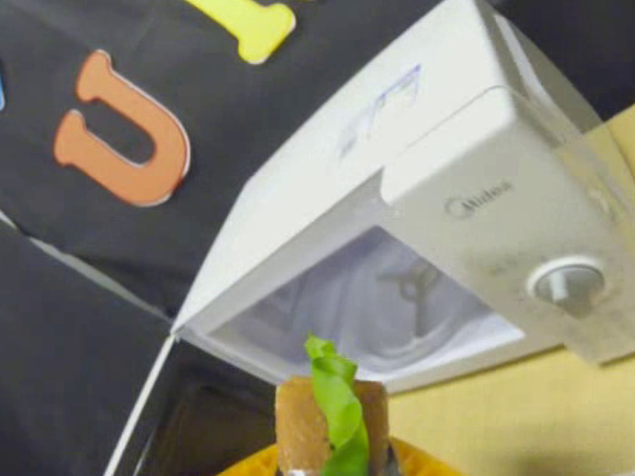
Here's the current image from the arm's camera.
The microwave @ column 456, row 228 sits 0.216 m from the camera.
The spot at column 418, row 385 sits 0.434 m from the camera.
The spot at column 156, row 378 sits 0.410 m from the camera.
